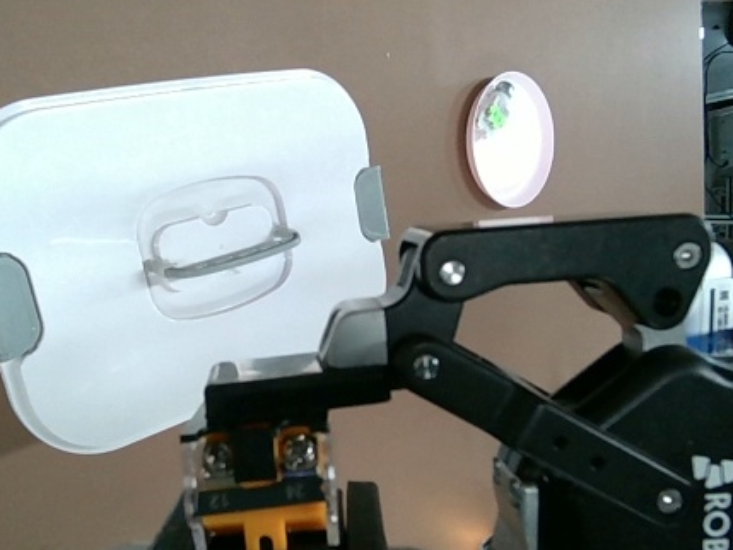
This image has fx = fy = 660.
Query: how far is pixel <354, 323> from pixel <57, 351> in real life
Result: around 33.3cm
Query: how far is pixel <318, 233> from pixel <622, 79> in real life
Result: around 81.8cm
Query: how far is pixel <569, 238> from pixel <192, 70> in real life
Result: around 55.1cm
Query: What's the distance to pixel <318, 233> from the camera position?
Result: around 54.7cm
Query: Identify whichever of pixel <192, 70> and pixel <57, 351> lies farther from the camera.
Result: pixel <192, 70>
